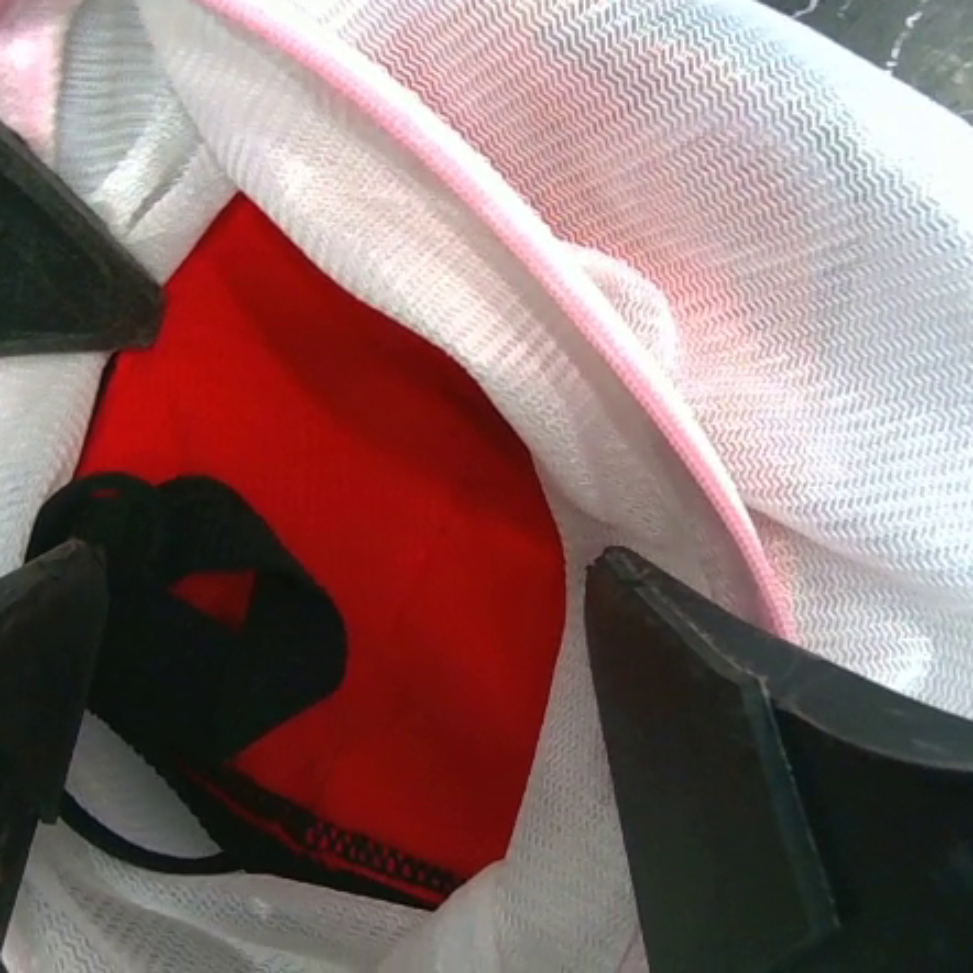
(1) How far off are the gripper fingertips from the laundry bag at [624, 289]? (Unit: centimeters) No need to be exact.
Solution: 6
